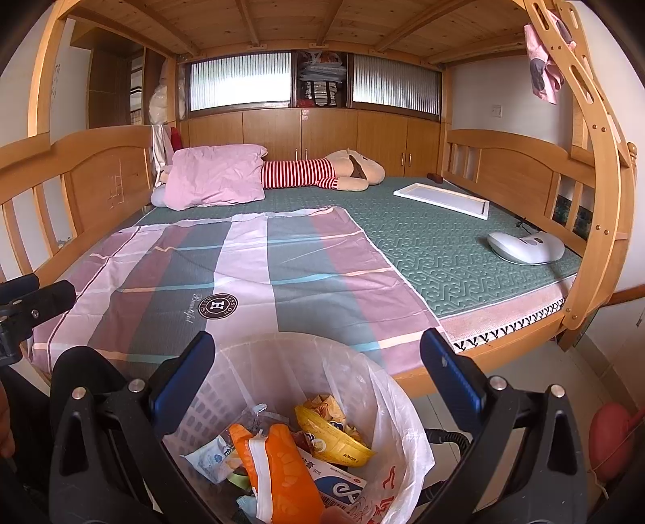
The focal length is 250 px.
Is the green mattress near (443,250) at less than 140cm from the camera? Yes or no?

Yes.

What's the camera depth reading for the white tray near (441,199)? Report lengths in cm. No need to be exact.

116cm.

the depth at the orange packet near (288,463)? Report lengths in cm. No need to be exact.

19cm.

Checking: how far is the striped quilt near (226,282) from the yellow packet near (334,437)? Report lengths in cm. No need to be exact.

39cm.

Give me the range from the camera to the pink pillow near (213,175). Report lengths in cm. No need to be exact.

103cm.

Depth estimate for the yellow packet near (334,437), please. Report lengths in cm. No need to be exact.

22cm.

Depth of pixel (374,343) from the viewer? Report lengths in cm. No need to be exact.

38cm.

